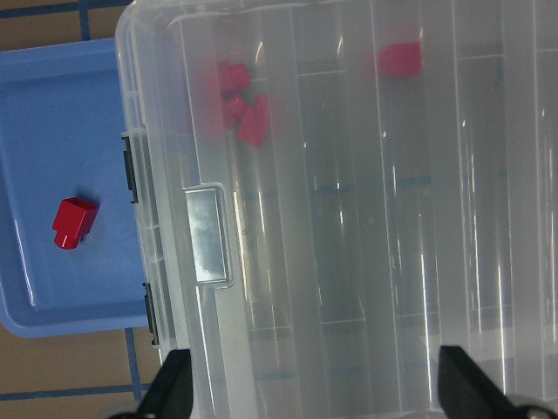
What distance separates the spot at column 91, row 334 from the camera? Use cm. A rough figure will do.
50 cm
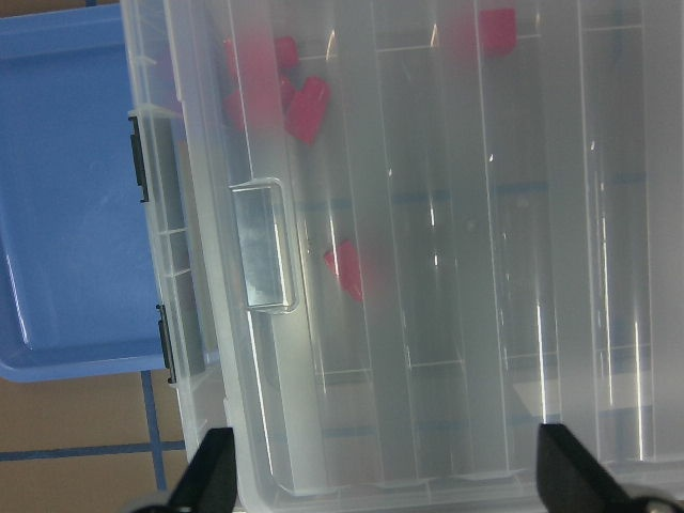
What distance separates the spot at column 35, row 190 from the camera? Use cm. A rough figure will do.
47 cm
